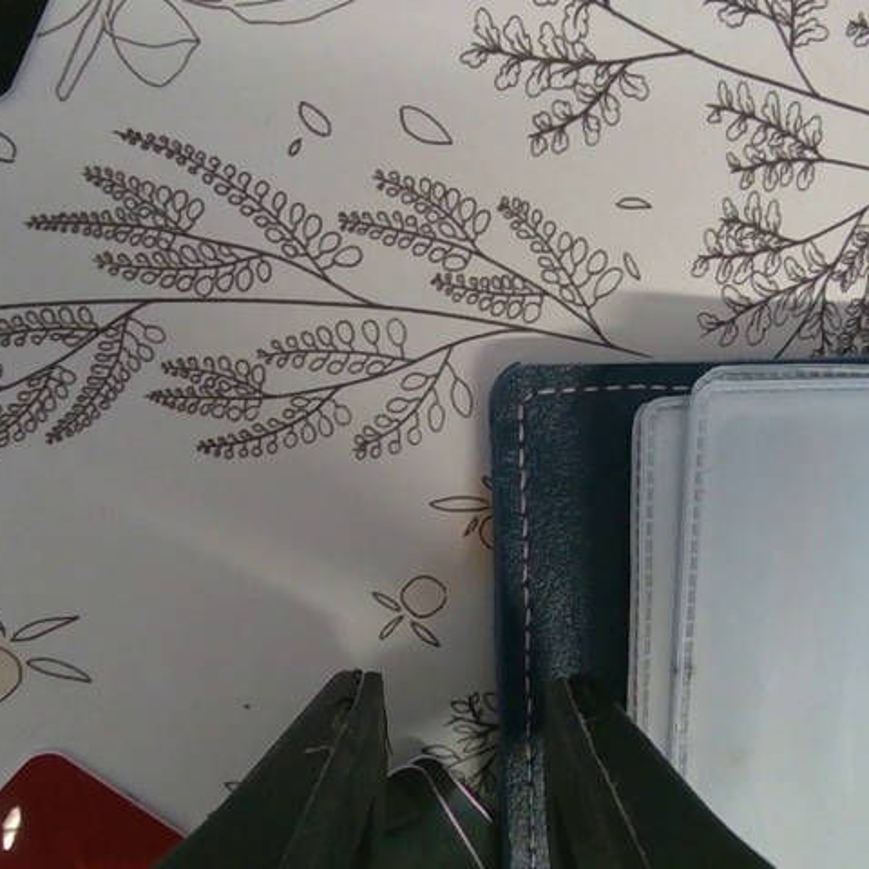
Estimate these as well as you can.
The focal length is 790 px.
If the gripper must move toward the red VIP card at pixel (58, 822), should it shift right or left in this view? -> left
In a per-half count of items, which half's total, left or right, does the red VIP card at pixel (58, 822) not add to? -> right
